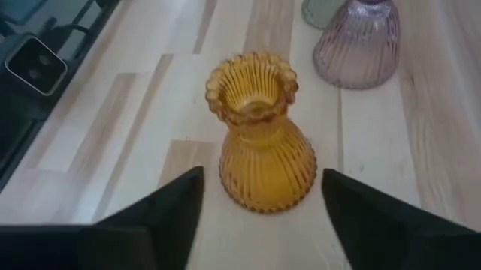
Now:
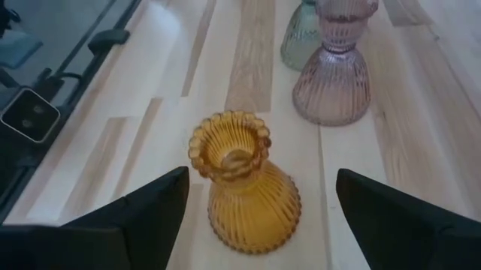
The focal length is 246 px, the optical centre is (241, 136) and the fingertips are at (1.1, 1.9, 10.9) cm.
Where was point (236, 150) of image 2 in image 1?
[256, 100]
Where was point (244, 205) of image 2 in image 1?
[260, 160]
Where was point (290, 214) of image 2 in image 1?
[307, 175]
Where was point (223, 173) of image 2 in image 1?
[244, 116]
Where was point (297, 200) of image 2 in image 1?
[313, 162]
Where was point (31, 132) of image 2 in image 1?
[38, 83]
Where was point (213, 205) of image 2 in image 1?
[227, 159]
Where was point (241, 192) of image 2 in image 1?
[258, 145]
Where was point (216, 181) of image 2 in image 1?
[236, 123]
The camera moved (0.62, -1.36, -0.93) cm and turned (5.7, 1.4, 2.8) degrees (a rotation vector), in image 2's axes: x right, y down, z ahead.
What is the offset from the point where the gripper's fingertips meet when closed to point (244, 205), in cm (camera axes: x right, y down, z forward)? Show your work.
In image 1: (260, 160)
Lens distortion: small
With the camera's turn undone = (260, 160) rotated by (-5.7, -1.4, -2.8) degrees = (256, 184)
Disparity in y = 184 - 205 = -21 px
Pixels from centre = 184 - 136 = 48 px
Depth = (focal length × move down - pixels from centre × move ahead) / disparity = (246 × (-1.36) - 48 × (-0.93)) / (-21) = (-334.56 - (-44.64)) / (-21) = -289.92 / (-21) = 13.8 cm
Right of the camera = (x - centre x) × depth / focal length = (244 - 241) × 13.8 / 246 = 0.2 cm
Down from the camera = (y - centre y) × depth / focal length = (205 - 136) × 13.8 / 246 = 3.9 cm
Offset = (right, down, depth) - fingertips = (0.2, 3.9, 13.8) - (1.1, 1.9, 10.9) = (-0.9, 2.0, 2.9) cm
Between the fingers? no
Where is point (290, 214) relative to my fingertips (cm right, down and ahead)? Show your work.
In image 1: (307, 175)
Lens distortion: small
With the camera's turn undone = (307, 175) rotated by (-5.7, -1.4, -2.8) degrees = (304, 197)
Disparity in y = 197 - 214 = -17 px
Pixels from centre = 197 - 136 = 61 px
Depth = (focal length × move down - pixels from centre × move ahead) / disparity = (246 × (-1.36) - 61 × (-0.93)) / (-17) = (-334.56 - (-56.73)) / (-17) = -277.83 / (-17) = 16.3 cm
Right of the camera = (x - centre x) × depth / focal length = (290 - 241) × 16.3 / 246 = 3.2 cm
Down from the camera = (y - centre y) × depth / focal length = (214 - 136) × 16.3 / 246 = 5.2 cm
Offset = (right, down, depth) - fingertips = (3.2, 5.2, 16.3) - (1.1, 1.9, 10.9) = (2.1, 3.3, 5.4) cm
Between the fingers? no
